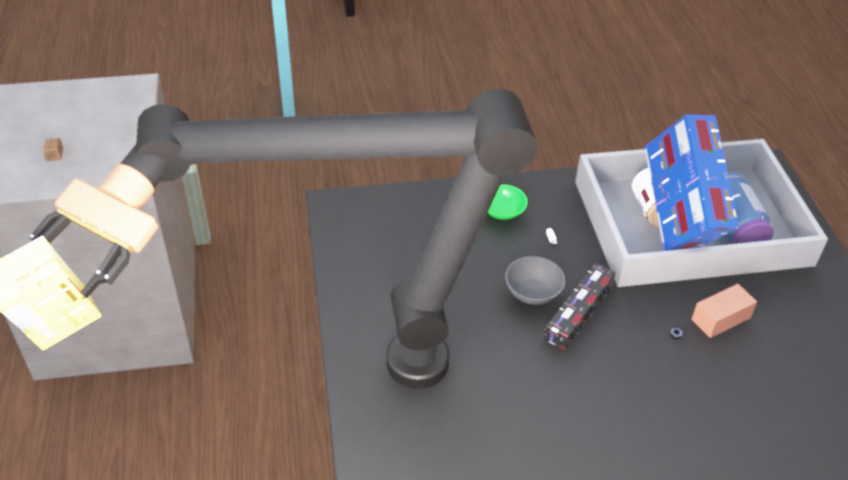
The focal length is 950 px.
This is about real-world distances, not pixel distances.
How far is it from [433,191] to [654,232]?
0.456 metres

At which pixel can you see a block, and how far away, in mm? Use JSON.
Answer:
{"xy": [724, 310], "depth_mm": 1701}

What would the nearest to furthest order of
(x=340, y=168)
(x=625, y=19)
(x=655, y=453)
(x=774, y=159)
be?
(x=655, y=453) → (x=774, y=159) → (x=340, y=168) → (x=625, y=19)

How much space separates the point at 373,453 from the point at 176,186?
1.499m

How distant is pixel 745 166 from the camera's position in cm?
203.6

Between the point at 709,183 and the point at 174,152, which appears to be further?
the point at 709,183

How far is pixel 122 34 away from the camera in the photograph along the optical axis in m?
3.987

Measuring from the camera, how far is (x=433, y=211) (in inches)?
76.03

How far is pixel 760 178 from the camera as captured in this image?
6.593 feet

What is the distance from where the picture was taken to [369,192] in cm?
196.7

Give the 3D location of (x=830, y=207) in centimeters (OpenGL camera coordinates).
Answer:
(142.7, 11.4, -333.3)

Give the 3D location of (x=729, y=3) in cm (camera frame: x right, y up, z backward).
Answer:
(137.5, 106.4, -427.3)

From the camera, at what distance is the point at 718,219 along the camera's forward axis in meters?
1.687

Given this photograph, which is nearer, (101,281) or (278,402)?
(101,281)

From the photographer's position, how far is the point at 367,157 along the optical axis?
136.7cm

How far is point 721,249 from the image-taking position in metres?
1.768

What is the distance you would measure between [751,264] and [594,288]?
32.3 cm

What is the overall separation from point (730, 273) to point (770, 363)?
21.3 cm
